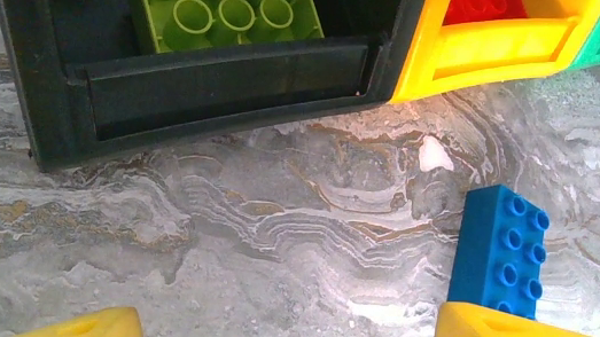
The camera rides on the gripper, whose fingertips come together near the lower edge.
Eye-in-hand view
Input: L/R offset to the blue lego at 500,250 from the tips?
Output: 9 cm right
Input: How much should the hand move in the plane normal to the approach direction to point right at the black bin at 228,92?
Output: 2 cm left / 3 cm up
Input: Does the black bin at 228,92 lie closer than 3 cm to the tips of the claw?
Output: No
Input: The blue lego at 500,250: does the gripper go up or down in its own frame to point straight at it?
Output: Down
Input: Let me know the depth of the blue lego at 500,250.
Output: About 19 cm
